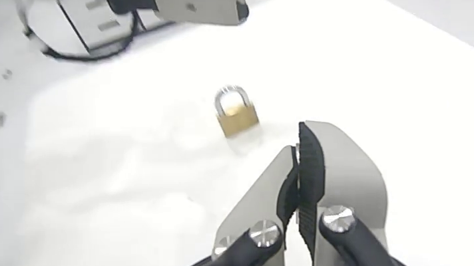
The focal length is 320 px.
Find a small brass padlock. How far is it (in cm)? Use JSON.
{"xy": [237, 116], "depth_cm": 37.0}
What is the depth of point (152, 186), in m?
0.35
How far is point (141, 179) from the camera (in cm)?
35.6
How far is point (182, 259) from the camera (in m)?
0.28
